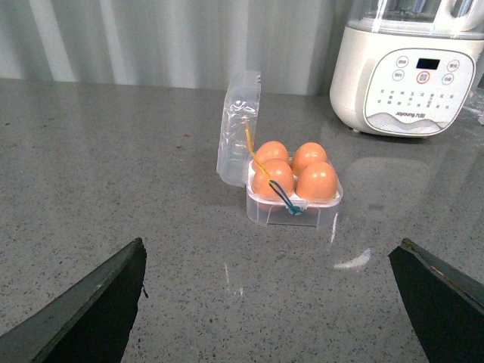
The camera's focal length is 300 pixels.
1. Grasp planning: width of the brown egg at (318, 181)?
Maybe 3.9 centimetres.
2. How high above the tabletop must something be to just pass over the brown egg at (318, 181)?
Its top is 6.0 centimetres up.
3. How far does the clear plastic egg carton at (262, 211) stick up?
I'd say 3.2 centimetres.
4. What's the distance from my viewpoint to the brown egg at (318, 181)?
Its depth is about 30.1 centimetres.
